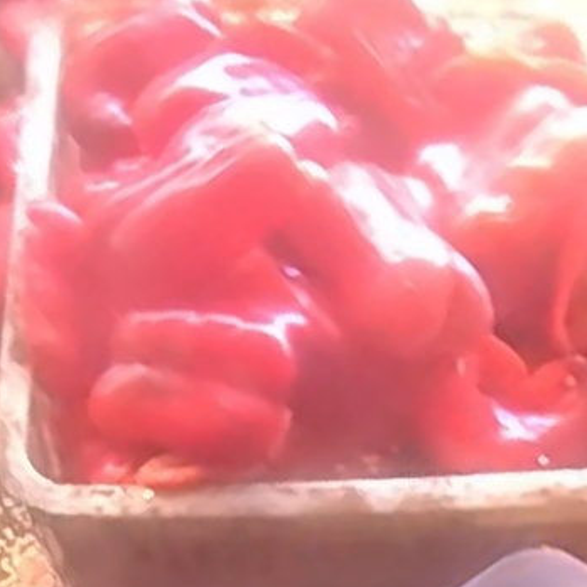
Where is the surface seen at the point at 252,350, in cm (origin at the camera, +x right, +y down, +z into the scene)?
(-1.8, 2.5, 52.2)

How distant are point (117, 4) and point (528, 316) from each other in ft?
1.03

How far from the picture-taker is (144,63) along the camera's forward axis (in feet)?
2.25

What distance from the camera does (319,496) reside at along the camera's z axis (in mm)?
521

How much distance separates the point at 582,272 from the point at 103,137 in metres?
0.28

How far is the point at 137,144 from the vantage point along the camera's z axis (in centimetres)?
65.7

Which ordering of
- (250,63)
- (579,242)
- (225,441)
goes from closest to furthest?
(225,441)
(579,242)
(250,63)

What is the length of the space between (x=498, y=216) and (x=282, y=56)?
0.482ft

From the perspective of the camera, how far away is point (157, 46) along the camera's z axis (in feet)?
2.23

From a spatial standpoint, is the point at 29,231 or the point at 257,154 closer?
the point at 257,154

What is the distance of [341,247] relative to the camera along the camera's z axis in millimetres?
557

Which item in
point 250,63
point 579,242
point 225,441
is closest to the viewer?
point 225,441

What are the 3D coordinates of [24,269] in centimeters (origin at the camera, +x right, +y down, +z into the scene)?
(-13.3, -1.2, 57.8)

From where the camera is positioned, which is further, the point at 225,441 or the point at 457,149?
the point at 457,149

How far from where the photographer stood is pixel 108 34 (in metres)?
0.70

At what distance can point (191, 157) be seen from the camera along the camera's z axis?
547 mm

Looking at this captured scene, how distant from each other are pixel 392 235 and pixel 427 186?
7.3 cm

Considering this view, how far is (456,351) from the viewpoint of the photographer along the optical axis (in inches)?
21.65

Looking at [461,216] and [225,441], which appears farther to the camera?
[461,216]

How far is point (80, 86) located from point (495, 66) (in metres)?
0.24

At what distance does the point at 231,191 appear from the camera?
0.54 meters

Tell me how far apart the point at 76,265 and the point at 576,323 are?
0.24 metres

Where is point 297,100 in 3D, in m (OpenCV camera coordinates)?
(0.002, -0.100, 0.619)
